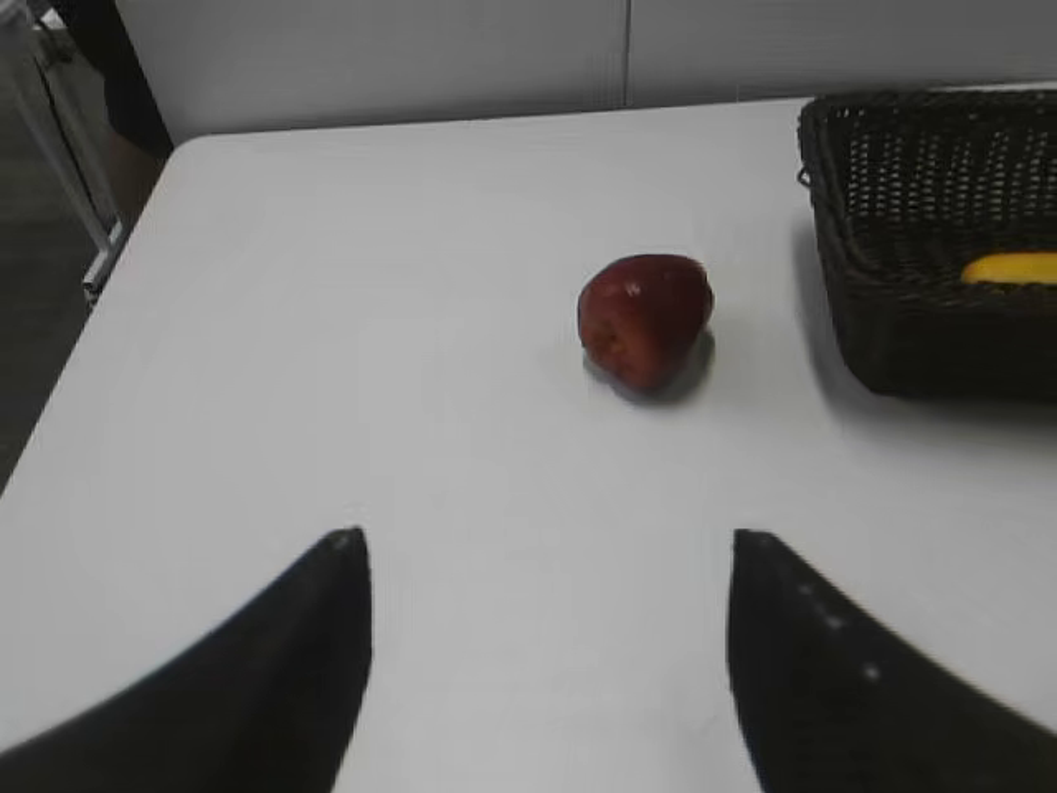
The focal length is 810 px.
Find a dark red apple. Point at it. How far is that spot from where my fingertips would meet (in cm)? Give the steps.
Where the fingertips would meet: at (548, 592), depth ≈ 12.0 cm
Dark red apple: at (644, 319), depth ≈ 42.6 cm
Ahead = object depth - fingertip depth = 42.6 - 12.0 = 30.6 cm
Right of the fingertips ≈ 5.7 cm
Down from the fingertips ≈ -6.1 cm
Distance = √(ahead² + right² + down²) = √(30.6² + 5.7² + (-6.1)²) = 31.7 cm
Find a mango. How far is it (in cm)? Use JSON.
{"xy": [1011, 270], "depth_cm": 46.0}
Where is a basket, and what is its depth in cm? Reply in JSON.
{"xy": [925, 331], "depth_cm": 40.5}
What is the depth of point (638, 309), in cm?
42.6
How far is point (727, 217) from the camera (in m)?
0.592
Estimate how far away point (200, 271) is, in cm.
58.0
